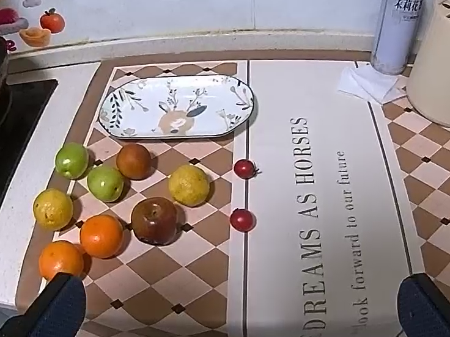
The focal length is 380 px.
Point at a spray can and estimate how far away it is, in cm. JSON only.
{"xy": [397, 22], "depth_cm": 62.7}
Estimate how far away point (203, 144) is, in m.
0.62
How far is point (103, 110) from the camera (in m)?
0.65
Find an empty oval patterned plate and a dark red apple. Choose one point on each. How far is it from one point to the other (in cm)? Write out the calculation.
Empty oval patterned plate: pixel (177, 115), depth ≈ 65.9 cm
Dark red apple: pixel (153, 221), depth ≈ 47.7 cm
Difference across the image ≈ 16.2 cm
Depth difference = 65.9 - 47.7 = 18.2 cm
Total distance = sqrt(difference across the image^2 + depth difference^2) = sqrt(16.2^2 + 18.2^2) = 24.4 cm
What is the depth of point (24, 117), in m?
0.69
